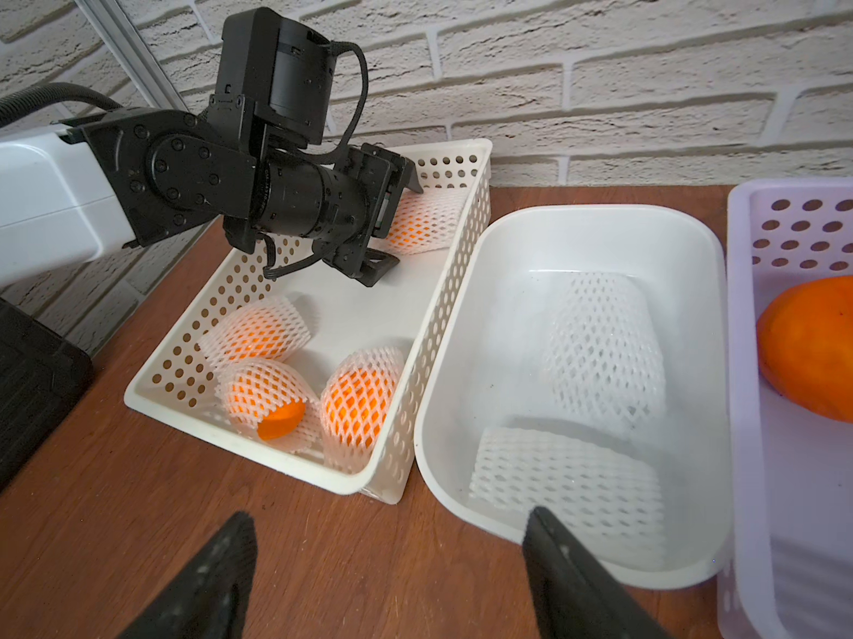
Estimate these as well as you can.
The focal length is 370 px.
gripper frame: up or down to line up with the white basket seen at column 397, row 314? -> down
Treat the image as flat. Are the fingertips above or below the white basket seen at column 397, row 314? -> Below
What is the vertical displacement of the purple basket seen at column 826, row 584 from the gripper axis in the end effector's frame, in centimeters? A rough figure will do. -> down by 11
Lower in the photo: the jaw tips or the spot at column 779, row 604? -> The spot at column 779, row 604
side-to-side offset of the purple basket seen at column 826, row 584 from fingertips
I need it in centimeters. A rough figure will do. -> right by 22
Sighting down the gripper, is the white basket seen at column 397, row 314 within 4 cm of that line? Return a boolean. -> False
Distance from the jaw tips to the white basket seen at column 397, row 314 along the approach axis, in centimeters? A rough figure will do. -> 28
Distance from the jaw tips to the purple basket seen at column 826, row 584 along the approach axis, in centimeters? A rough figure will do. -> 5
